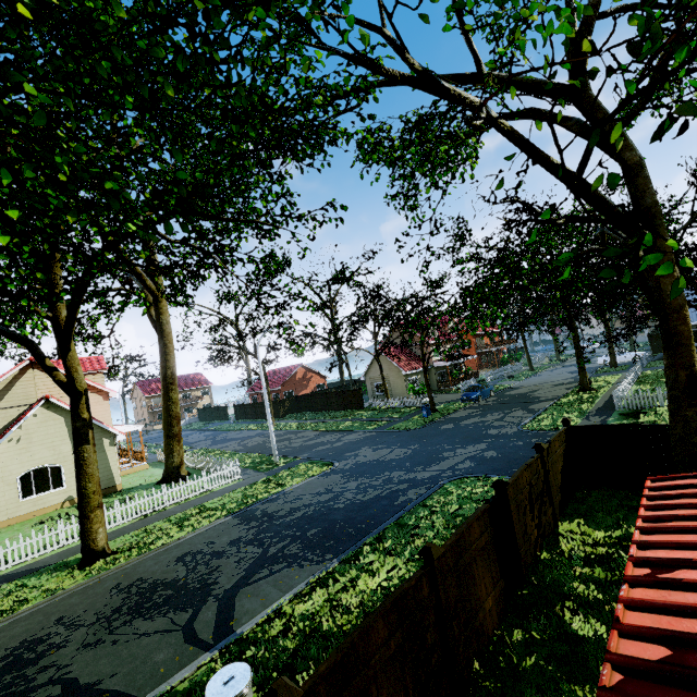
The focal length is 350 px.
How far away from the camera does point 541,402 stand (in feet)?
87.3

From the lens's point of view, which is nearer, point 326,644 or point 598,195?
point 326,644

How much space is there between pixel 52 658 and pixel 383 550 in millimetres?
8127

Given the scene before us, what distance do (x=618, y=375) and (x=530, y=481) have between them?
3102 cm

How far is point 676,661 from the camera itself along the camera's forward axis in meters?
1.64

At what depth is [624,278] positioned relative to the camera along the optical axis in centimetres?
260

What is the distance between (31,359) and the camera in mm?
23703

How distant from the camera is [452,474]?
1498 centimetres

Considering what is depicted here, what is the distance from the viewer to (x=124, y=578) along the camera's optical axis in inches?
437

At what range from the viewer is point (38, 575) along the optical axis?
40.2 feet

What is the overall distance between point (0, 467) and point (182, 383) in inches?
2272

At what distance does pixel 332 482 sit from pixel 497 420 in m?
12.6

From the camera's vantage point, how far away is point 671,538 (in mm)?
2535

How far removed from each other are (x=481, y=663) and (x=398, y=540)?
450cm

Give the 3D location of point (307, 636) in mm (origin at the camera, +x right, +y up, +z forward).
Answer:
(-830, -5857, 7086)

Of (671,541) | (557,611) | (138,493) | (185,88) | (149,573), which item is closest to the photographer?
(671,541)

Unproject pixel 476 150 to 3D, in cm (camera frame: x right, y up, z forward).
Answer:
(321, 496, 874)

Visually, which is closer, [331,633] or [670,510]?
[670,510]

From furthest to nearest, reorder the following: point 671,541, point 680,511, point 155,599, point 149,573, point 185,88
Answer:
point 149,573
point 155,599
point 185,88
point 680,511
point 671,541

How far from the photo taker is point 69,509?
19641 mm

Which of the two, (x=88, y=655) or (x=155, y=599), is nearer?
(x=88, y=655)

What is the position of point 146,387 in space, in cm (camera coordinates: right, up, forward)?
(-4043, -774, 6975)

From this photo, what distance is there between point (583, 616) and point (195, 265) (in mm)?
17219
